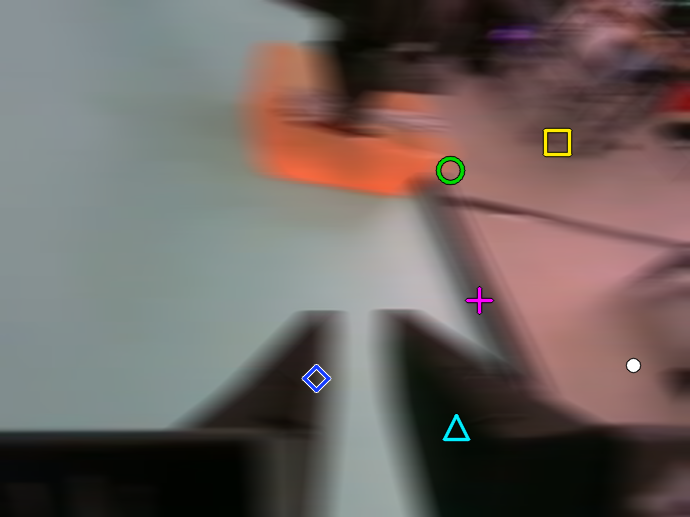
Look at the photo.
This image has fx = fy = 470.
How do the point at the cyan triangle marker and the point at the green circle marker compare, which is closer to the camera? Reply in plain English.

Between the point at the cyan triangle marker and the point at the green circle marker, the one that comes first in depth is the point at the cyan triangle marker.

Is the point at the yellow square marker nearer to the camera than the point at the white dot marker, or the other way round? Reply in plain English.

Looking at the point at the white dot marker and the point at the yellow square marker, the camera sits closer to the point at the white dot marker.

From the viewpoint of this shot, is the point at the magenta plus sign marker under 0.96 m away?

Yep.

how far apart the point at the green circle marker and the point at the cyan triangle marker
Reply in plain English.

Taking depth into account, the point at the green circle marker and the point at the cyan triangle marker are 2.4 m apart.

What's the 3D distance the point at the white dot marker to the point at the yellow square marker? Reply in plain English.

A string stretched from the point at the white dot marker to the point at the yellow square marker would measure 1.8 m.

